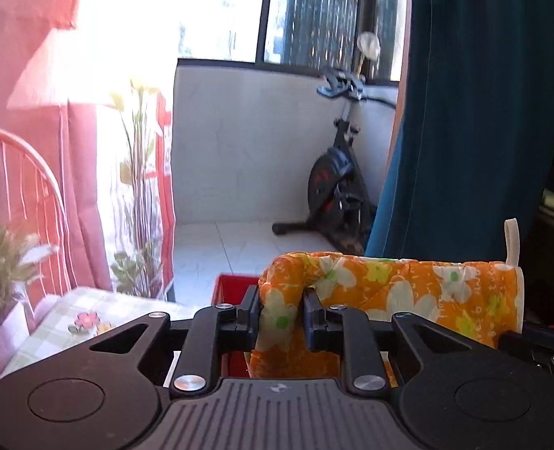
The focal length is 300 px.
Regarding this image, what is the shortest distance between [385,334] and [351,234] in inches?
62.86

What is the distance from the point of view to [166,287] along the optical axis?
0.94 m

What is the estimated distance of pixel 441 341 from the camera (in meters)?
0.07

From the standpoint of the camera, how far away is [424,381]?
0.05 metres

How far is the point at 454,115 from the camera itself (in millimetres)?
345

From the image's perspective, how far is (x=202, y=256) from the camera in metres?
1.54

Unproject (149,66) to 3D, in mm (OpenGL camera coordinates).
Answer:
(-312, 384, -623)

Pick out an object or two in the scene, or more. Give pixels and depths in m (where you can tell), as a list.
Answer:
- orange oven mitt (400, 292): 0.137 m
- red bin (232, 288): 0.327 m
- exercise bike (339, 186): 1.301 m
- teal curtain (477, 109): 0.331 m
- red chair (12, 174)

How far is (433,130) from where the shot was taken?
363 millimetres

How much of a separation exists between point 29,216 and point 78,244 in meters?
0.16

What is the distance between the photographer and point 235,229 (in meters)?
1.90

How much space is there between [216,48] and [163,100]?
117.1 cm

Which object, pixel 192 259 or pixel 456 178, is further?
pixel 192 259

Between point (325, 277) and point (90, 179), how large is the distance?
51.9cm

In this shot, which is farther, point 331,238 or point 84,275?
point 331,238

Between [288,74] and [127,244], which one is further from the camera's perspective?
[288,74]

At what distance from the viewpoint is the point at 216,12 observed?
1551 mm

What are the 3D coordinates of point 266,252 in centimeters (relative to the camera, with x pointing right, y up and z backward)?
(-5.8, -15.0, -164.8)
